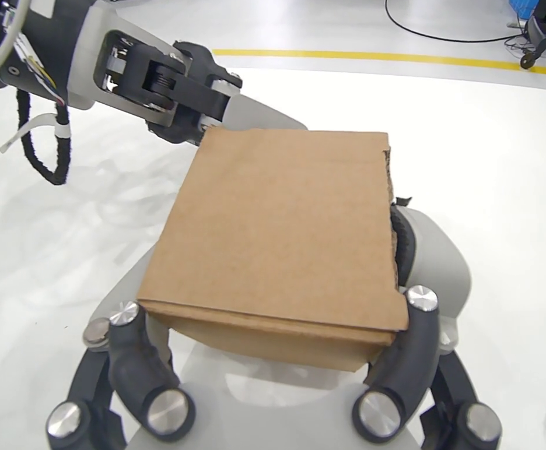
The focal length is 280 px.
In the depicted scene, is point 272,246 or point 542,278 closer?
point 272,246

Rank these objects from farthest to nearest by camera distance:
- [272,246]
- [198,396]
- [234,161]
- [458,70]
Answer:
[458,70] → [234,161] → [272,246] → [198,396]

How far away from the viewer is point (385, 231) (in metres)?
0.089

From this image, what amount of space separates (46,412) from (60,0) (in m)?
0.210

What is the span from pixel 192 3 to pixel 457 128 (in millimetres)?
3286

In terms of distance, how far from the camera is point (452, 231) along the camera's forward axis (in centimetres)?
17.7

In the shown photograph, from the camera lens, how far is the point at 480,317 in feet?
0.476

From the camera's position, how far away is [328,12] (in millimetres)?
2109

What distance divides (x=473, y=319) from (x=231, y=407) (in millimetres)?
146

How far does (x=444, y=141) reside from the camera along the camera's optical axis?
22.3cm

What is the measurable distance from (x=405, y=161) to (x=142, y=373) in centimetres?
21.7

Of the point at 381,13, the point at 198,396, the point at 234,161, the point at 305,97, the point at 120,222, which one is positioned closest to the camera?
the point at 198,396

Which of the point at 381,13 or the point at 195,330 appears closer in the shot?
the point at 195,330

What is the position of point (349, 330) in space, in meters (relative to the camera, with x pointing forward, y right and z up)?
(0.075, 0.020, -0.029)

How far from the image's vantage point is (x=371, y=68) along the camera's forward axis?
59.87 inches

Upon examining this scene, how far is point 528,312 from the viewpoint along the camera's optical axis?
0.143 meters

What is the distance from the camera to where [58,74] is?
0.142 metres

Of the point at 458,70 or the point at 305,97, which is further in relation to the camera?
the point at 458,70

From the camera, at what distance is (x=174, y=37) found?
83.84 inches

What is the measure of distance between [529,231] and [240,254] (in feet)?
0.644

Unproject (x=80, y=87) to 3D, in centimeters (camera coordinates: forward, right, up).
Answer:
(14.6, -10.2, 7.2)

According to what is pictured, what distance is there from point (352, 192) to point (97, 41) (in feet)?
0.483

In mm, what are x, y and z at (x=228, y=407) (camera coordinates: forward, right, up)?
(61, -10, -40)
